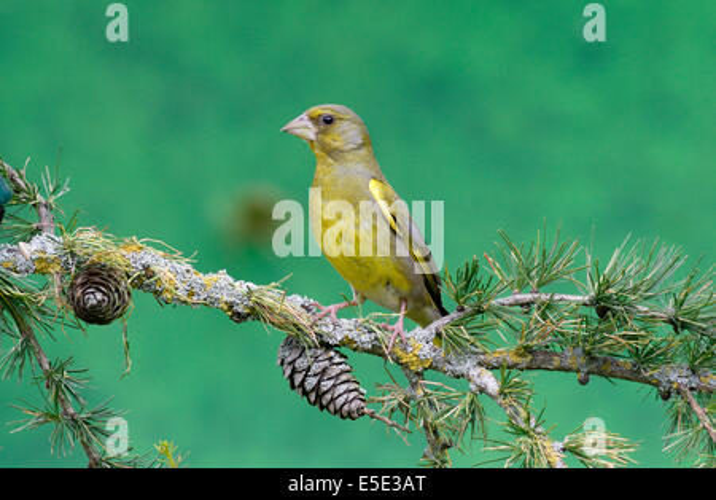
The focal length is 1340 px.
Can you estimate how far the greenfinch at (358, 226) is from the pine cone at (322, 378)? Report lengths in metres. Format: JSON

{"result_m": 0.11}

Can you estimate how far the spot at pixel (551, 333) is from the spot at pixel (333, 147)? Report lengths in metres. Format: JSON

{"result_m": 0.17}

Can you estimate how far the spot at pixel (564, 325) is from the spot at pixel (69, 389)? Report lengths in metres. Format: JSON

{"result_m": 0.21}

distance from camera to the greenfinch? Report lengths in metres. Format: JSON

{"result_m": 0.66}

